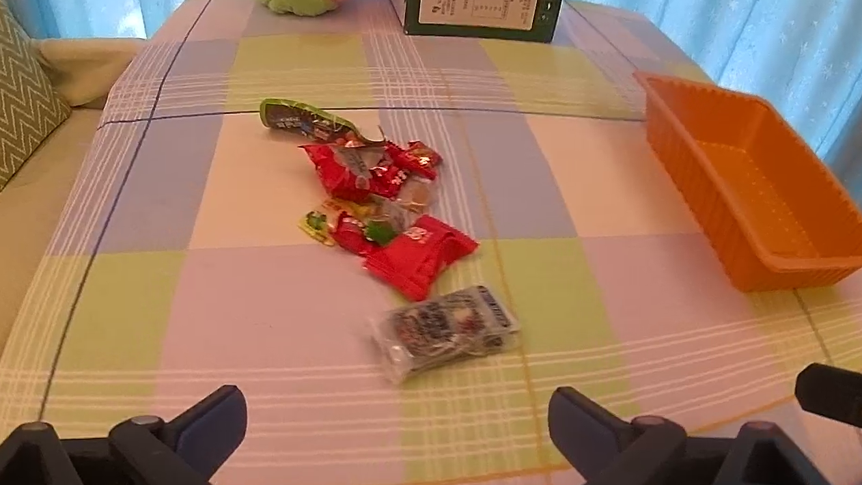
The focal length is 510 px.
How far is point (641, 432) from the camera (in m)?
0.091
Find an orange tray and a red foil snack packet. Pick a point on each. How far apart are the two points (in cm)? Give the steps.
Orange tray: at (778, 217), depth ≈ 43.9 cm
Red foil snack packet: at (432, 245), depth ≈ 33.6 cm
Offset in the image plane ≈ 38.9 cm
Depth offset = 43.9 − 33.6 = 10.3 cm
Straight-line distance = √(offset in the image plane² + depth offset²) = √(38.9² + 10.3²) = 40.2 cm
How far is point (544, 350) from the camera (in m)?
0.318
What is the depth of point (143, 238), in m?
0.351
